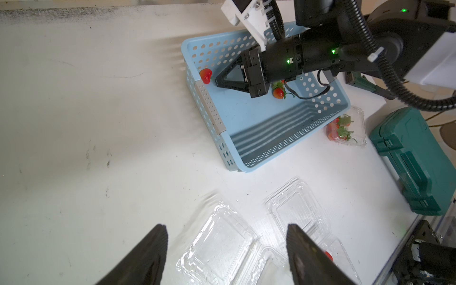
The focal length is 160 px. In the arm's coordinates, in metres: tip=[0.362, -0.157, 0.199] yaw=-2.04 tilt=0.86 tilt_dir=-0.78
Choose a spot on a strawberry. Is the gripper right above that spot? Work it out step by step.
Strawberry: at (206, 72)
Where the gripper would land: (190, 213)
Gap right in the picture ≈ 0.011 m
Gap up in the picture ≈ 0.241 m
Picture right, in the arm's axes = (cos(yaw), sin(yaw)) = (cos(-2.04), sin(-2.04)) = (-0.452, -0.892)
Picture up, in the arm's axes = (-sin(yaw), cos(yaw)) = (0.892, -0.452)
Move = gap right × picture right + gap up × picture up = 0.011 × (-0.452, -0.892) + 0.241 × (0.892, -0.452) = (0.210, -0.119) m
Target = tip + move = (0.362, -0.157) + (0.210, -0.119) = (0.572, -0.276) m
Distance to move = √(0.210² + (-0.119)²) = 0.241 m
Lined up (within 0.02 m)? 0.241 ≥ 0.02, so no
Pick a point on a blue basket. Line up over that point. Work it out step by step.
Blue basket: at (255, 128)
Where the gripper would land: (190, 213)
Gap right in the picture ≈ 0.124 m
Gap up in the picture ≈ 0.154 m
Picture right, in the arm's axes = (cos(yaw), sin(yaw)) = (cos(-2.04), sin(-2.04)) = (-0.452, -0.892)
Picture up, in the arm's axes = (-sin(yaw), cos(yaw)) = (0.892, -0.452)
Move = gap right × picture right + gap up × picture up = 0.124 × (-0.452, -0.892) + 0.154 × (0.892, -0.452) = (0.081, -0.180) m
Target = tip + move = (0.362, -0.157) + (0.081, -0.180) = (0.443, -0.337) m
Distance to move = √(0.081² + (-0.180)²) = 0.197 m
Lined up already (within 0.02 m)? 0.197 ≥ 0.02, so no
